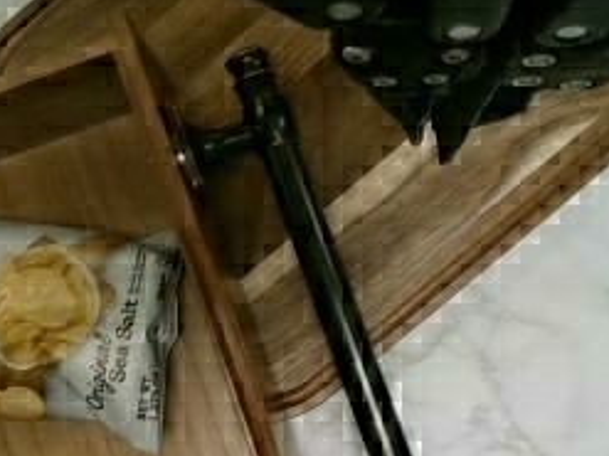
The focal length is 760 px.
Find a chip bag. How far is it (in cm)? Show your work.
Location: (25, 326)
Edge pixels: (10, 416), (30, 225)
Size in pixels = √((30 − 10)² + (416 − 225)²) = 192 px
True size ≈ 10.7 cm
Distance = focal length × true size ÷ size in pixels = 760 × 10.7 ÷ 192 = 42.4 cm
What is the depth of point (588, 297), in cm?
46.1
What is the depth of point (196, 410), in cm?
44.1
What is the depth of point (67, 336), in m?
0.40
